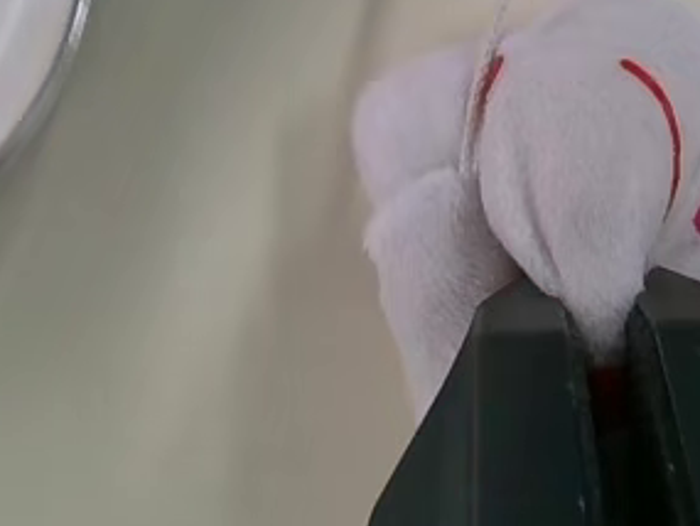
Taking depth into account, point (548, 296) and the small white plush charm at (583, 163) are 1.3 cm apart.
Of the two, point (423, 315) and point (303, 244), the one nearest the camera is point (423, 315).
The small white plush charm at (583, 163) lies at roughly 8.7 cm from the camera.
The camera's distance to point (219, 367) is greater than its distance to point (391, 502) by 8.3 cm.
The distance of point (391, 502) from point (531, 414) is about 1.1 cm.
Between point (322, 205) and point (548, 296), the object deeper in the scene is point (322, 205).
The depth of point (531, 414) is 6.8 cm.
